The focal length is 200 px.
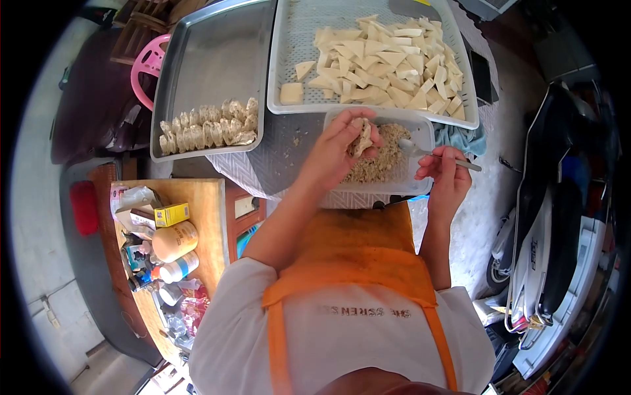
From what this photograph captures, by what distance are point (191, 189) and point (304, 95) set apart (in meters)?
0.481

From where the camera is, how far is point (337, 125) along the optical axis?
0.888 feet

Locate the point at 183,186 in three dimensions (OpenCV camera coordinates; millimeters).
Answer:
(-471, -73, 582)

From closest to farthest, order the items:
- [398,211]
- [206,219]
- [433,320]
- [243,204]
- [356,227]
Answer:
[433,320] < [356,227] < [398,211] < [206,219] < [243,204]

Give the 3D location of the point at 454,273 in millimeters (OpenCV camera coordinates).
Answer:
(958, 464, 1143)

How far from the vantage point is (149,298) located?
2.309 ft

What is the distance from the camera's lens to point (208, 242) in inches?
24.02

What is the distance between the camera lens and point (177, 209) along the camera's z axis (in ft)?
1.732

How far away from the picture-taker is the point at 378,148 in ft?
1.237

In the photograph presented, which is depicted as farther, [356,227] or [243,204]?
[243,204]

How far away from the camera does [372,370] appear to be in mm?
131

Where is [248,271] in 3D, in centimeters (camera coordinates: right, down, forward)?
(-11.1, 10.0, 29.3)

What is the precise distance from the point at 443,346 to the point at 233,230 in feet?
2.391

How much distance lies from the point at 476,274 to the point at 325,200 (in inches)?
56.14

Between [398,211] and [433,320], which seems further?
[398,211]

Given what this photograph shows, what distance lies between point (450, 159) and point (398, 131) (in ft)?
0.507

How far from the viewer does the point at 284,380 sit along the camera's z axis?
12.5 cm

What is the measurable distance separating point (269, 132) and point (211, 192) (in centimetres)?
31.9

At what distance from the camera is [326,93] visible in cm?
37.4

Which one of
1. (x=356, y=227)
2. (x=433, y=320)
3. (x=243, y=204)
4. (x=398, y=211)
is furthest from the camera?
(x=243, y=204)

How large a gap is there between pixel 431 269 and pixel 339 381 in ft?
0.929

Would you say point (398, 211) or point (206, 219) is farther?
point (206, 219)

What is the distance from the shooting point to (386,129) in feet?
1.209
